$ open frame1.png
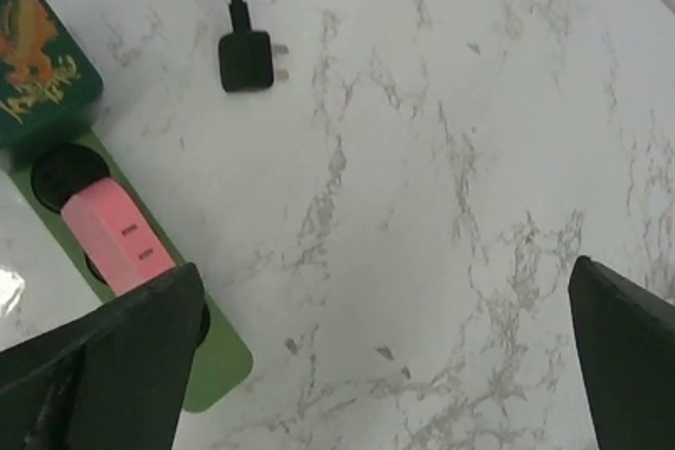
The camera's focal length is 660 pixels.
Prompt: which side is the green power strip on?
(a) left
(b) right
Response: (a)

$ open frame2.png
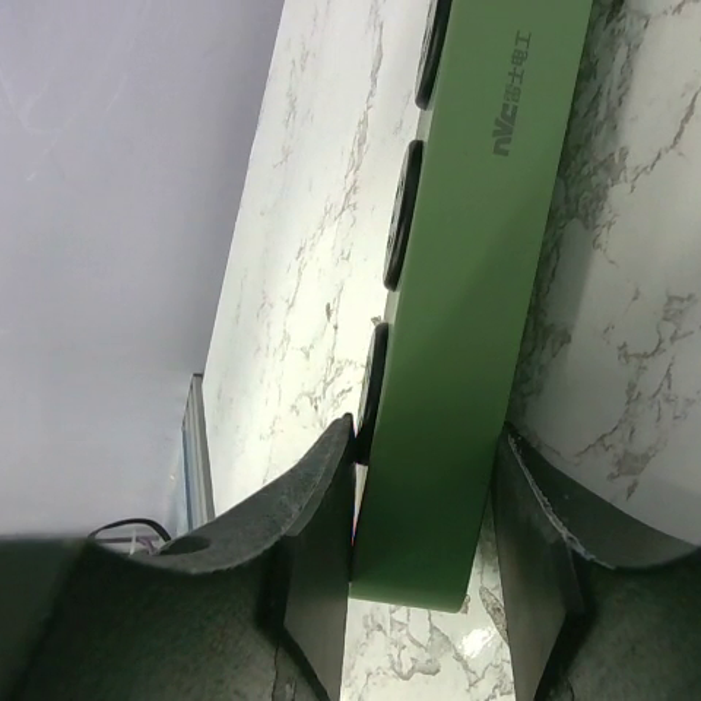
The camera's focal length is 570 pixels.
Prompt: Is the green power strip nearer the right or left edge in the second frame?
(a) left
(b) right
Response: (b)

